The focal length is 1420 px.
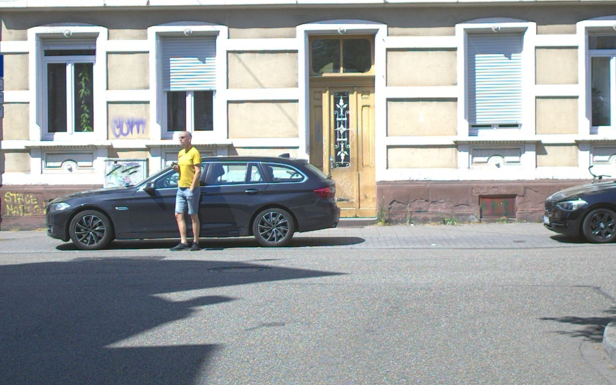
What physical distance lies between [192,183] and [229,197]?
0.73m

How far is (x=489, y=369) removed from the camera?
9942 millimetres

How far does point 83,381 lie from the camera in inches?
380

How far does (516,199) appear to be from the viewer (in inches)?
1092

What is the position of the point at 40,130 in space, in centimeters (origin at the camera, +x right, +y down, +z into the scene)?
(-526, -121, 2792)

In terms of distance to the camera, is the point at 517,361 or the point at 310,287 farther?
the point at 310,287

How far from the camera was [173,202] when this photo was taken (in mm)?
23018

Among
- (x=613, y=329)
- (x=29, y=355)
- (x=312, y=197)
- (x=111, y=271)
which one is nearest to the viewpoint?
(x=29, y=355)

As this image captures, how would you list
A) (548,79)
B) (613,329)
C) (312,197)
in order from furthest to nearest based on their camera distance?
1. (548,79)
2. (312,197)
3. (613,329)

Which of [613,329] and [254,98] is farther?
[254,98]

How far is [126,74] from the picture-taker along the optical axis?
27.8m

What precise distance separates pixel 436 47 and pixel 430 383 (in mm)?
18831

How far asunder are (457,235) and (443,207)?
2.59 meters

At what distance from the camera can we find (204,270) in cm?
1780

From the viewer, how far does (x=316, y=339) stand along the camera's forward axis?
1155cm

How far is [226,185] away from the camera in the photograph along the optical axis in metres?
22.8

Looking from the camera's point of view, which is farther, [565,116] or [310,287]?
[565,116]

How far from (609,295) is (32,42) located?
16112 mm

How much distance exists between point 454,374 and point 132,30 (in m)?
19.0

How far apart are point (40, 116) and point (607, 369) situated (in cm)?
1945

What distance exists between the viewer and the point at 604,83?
91.6 feet

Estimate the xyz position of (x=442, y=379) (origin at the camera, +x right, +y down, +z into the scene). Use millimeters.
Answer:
(904, 1242, 9542)

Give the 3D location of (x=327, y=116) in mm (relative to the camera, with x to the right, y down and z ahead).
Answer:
(380, -1485, 28067)
